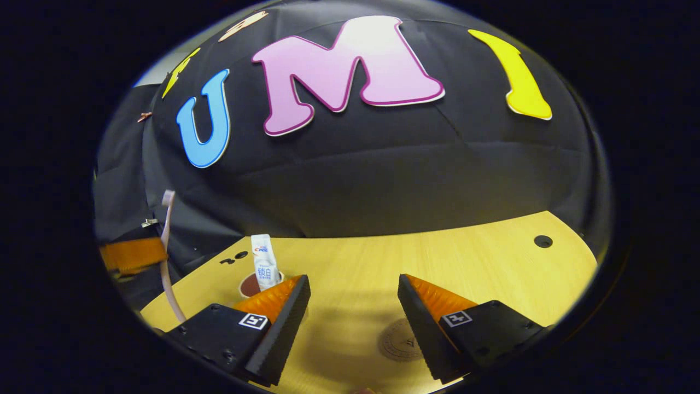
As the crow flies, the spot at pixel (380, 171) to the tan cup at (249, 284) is 33.3 centimetres.
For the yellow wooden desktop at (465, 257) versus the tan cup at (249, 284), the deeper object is the yellow wooden desktop.
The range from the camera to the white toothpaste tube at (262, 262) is 22.3 centimetres.
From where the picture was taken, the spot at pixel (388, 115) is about 27.1 centimetres away.
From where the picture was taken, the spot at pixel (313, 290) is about 30.4 centimetres away.
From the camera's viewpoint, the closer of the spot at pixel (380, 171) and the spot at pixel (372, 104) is the spot at pixel (372, 104).
